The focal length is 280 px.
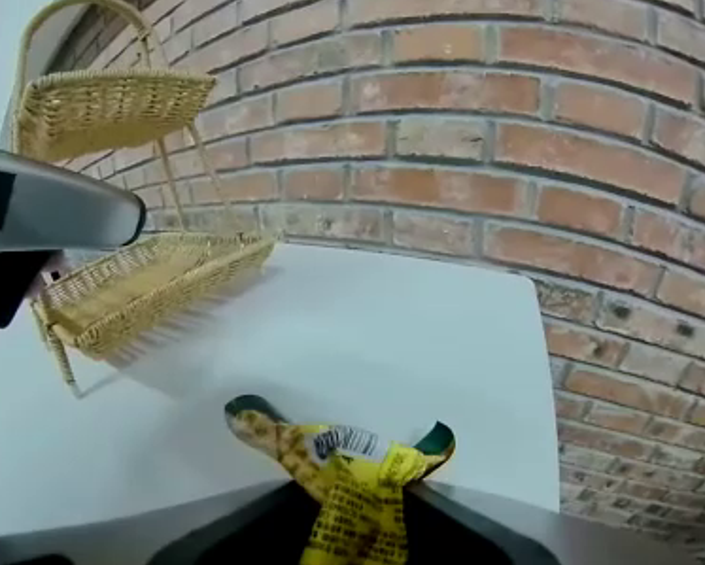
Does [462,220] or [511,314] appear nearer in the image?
[511,314]

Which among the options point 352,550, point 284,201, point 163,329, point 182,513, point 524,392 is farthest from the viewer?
point 284,201

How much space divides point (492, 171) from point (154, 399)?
40.9 centimetres

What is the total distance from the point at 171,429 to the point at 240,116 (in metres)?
0.482

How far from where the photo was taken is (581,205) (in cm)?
28.8

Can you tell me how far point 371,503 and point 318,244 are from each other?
16.78 inches

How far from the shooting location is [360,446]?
9.0cm

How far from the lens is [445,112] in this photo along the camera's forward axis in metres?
0.325

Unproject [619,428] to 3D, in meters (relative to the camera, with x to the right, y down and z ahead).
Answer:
(0.446, 0.218, 0.327)

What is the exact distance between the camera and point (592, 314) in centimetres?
31.6

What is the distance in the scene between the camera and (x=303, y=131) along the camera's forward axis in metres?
0.414

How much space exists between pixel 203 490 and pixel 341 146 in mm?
416

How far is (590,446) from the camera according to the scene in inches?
14.08

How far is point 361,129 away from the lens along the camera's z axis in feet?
1.240

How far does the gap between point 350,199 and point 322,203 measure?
49mm

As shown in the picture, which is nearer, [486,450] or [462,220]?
[486,450]

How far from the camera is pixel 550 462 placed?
11.7cm

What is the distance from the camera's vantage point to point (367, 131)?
0.375 metres

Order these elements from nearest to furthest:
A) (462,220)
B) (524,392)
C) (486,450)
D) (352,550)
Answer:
(352,550) < (486,450) < (524,392) < (462,220)

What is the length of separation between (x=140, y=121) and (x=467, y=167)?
0.343 m

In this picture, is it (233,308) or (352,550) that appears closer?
(352,550)

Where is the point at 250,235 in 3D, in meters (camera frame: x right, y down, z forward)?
(-0.119, -0.058, 0.332)

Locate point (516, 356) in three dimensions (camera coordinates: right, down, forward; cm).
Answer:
(13.1, 5.4, 20.2)
